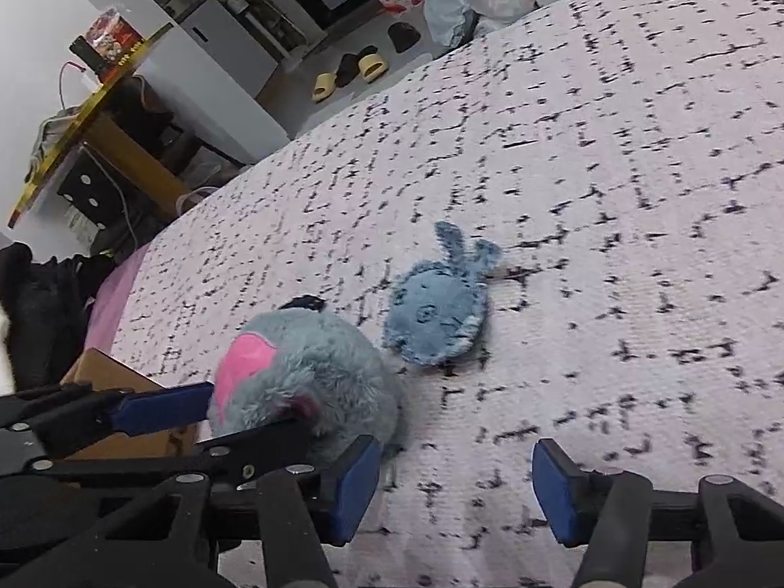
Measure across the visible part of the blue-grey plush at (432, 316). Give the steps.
Real size ≈ 6.1 cm
Endpoints: (411, 363), (464, 249)
Size in pixels = √((464 - 411)² + (363 - 249)²) = 126 px
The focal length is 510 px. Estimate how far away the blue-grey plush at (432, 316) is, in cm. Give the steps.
Depth = focal length × real size / size in pixels = 510 × 6.1 / 126 = 24.7 cm
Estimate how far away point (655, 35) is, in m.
0.28
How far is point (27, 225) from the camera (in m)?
1.24
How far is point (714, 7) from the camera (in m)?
0.26
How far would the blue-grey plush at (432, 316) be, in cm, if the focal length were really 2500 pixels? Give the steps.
Depth = focal length × real size / size in pixels = 2500 × 6.1 / 126 = 121.0 cm
